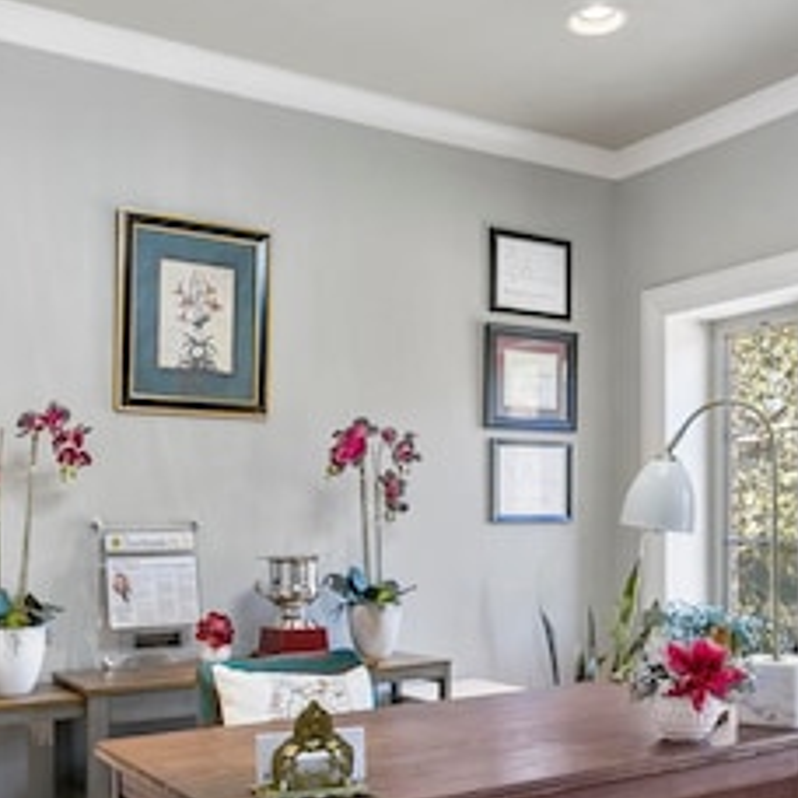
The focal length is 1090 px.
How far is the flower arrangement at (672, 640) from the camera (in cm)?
199.5
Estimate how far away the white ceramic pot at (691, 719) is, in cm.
197.3
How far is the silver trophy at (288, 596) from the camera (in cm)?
347.8
